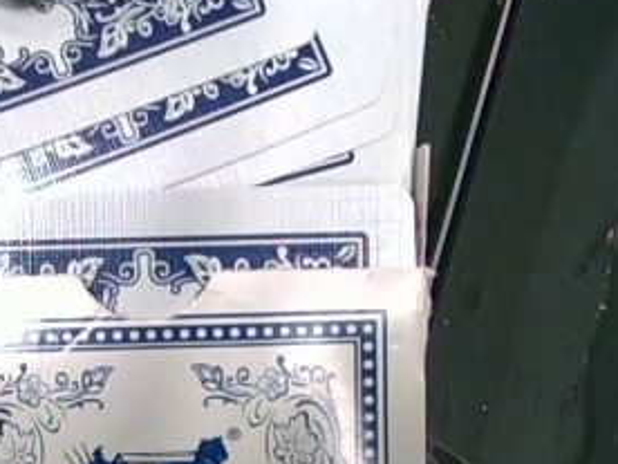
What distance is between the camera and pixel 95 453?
0.10 meters

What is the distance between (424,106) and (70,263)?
284 mm

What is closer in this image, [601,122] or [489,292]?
[489,292]

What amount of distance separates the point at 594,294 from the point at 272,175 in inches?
10.96

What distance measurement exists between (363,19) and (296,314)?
3.7cm

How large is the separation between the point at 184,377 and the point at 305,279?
0.02 meters

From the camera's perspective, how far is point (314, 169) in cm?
10.7

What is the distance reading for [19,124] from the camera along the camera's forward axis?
4.01 inches

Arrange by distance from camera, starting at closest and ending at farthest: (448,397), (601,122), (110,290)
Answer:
1. (110,290)
2. (448,397)
3. (601,122)

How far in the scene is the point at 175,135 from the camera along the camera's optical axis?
105 millimetres

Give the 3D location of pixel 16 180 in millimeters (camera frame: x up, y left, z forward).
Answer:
(6, 34, 101)

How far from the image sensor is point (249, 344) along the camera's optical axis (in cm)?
10.0

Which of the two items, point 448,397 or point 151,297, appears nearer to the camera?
point 151,297

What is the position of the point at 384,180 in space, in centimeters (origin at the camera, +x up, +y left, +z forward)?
(0.6, -0.9, 10.8)

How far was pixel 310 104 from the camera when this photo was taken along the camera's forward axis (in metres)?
0.11

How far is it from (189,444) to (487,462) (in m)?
0.26

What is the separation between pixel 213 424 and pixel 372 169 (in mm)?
36

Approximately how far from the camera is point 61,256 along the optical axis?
0.10m

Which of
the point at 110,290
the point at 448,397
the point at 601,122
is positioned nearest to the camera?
the point at 110,290

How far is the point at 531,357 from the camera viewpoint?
0.35 m

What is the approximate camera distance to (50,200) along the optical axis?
9.9cm

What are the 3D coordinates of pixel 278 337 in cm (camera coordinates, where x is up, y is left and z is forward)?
(-1.2, 0.4, 10.1)
